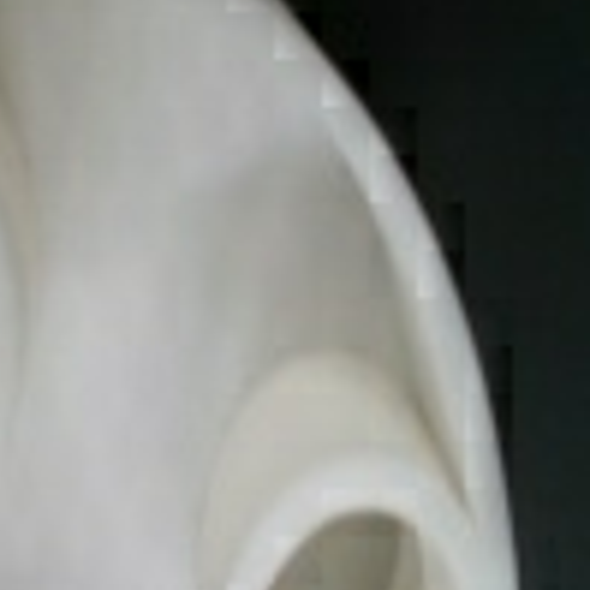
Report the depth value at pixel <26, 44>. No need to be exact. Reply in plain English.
11 centimetres.
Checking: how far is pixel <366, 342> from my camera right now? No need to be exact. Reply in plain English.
Depth: 12 centimetres.
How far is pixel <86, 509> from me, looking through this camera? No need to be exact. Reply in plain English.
About 12 centimetres.
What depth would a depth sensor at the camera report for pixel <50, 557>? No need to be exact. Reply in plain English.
Maybe 12 centimetres.
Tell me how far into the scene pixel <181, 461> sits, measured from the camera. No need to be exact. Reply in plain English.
Approximately 12 centimetres.
